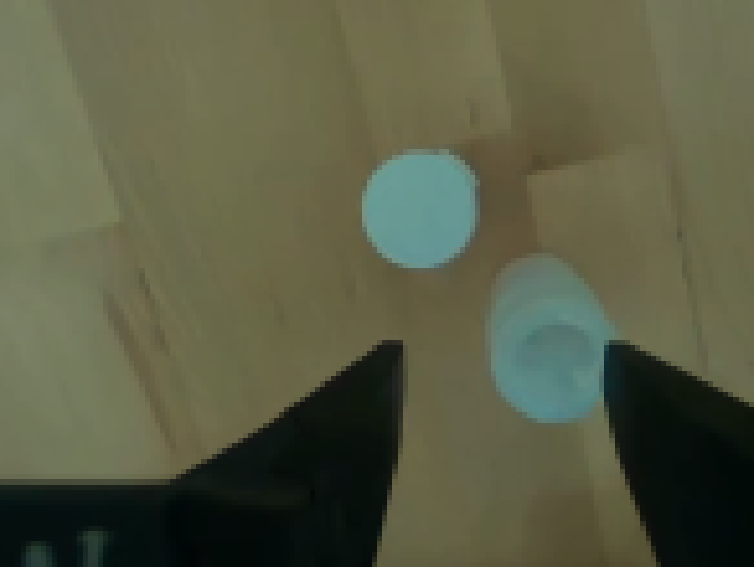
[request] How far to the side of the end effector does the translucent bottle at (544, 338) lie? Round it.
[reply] 1 centimetre to the right.
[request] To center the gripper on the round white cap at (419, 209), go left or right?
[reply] Left.
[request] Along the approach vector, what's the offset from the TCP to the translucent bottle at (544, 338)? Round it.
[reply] 2 centimetres.
